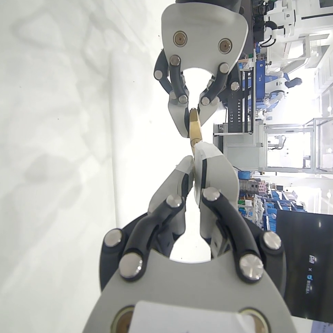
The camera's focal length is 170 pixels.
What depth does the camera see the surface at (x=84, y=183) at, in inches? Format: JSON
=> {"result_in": 7.5}
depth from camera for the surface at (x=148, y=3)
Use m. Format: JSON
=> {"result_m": 0.241}
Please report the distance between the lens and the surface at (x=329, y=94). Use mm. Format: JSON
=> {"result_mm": 4288}
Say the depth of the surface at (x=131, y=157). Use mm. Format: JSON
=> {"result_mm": 245}
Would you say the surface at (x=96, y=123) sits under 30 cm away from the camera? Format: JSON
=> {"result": true}
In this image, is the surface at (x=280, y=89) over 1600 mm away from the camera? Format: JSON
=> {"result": true}
